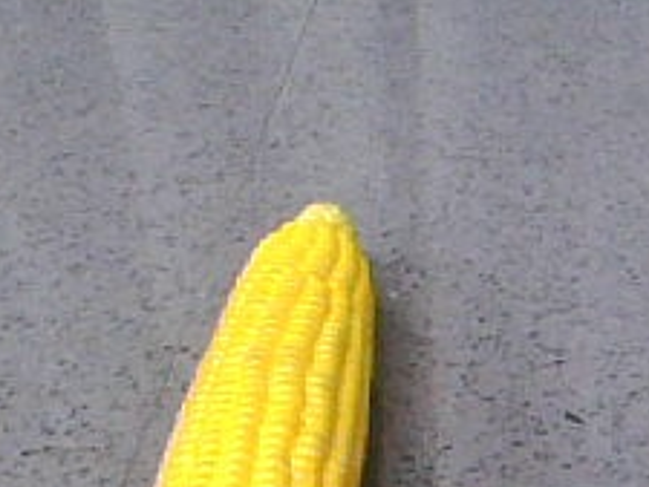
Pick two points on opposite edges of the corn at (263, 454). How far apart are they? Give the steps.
True size: about 4.7 cm
Opposite edges: (178, 425), (358, 486)
Size in pixels = sqrt((358 - 178)^2 + (486 - 425)^2) = 190 px
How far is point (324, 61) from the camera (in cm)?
59.6
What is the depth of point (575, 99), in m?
0.564
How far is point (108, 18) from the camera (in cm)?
63.7
